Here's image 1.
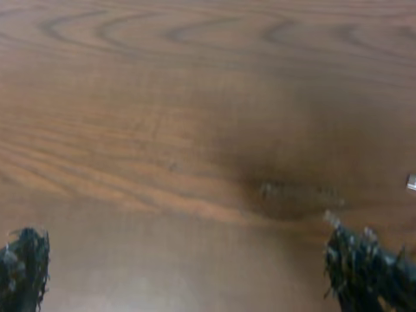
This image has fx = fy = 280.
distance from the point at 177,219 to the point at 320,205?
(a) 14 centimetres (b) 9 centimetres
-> a
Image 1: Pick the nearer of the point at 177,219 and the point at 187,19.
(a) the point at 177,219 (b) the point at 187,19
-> a
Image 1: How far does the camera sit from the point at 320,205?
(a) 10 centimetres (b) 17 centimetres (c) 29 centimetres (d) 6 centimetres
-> c
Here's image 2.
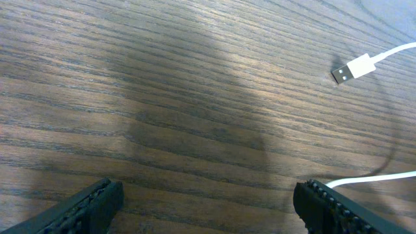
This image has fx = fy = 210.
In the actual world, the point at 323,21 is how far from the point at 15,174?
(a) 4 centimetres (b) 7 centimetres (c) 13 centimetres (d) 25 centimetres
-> d
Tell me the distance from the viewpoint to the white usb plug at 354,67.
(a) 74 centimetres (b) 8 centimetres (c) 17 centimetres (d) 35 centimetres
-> c
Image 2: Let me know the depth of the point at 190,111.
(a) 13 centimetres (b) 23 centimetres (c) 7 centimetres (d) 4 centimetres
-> a
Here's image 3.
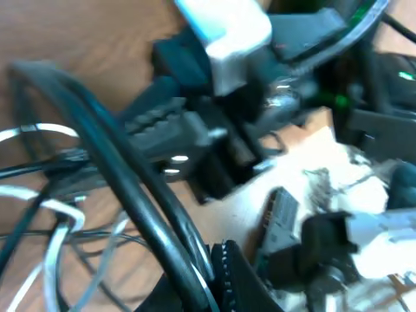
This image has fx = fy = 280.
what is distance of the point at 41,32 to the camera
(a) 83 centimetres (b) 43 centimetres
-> b
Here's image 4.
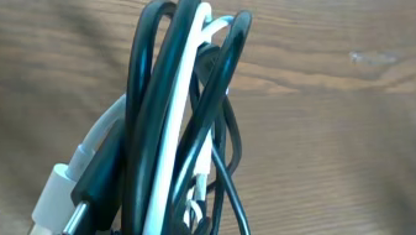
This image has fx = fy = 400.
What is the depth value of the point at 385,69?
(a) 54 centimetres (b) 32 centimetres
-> a
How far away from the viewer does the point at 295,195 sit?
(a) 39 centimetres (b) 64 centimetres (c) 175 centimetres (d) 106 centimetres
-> a
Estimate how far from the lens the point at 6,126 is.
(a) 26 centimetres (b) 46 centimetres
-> a
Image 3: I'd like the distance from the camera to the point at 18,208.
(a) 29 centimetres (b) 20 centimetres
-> a
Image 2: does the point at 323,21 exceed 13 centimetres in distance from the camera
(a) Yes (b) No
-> a
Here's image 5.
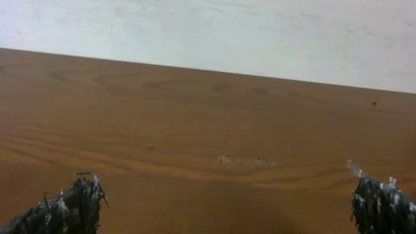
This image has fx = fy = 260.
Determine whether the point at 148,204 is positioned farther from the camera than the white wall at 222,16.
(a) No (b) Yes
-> a
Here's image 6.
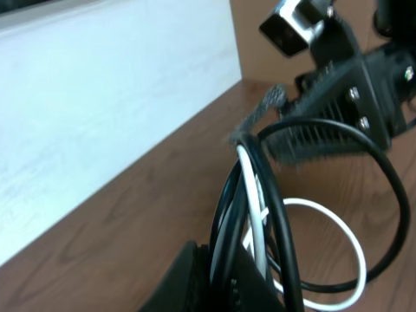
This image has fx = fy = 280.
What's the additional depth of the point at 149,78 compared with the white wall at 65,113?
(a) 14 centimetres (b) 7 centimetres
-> a
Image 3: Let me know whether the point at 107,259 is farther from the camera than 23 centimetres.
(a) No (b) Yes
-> b
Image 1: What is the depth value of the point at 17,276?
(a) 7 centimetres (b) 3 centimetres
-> a
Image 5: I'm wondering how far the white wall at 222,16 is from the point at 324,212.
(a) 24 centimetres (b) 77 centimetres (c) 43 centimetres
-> c
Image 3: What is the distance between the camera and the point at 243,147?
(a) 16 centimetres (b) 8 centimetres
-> a
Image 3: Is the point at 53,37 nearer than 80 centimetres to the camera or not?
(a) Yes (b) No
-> a
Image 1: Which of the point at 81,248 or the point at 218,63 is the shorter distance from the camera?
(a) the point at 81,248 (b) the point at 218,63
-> a
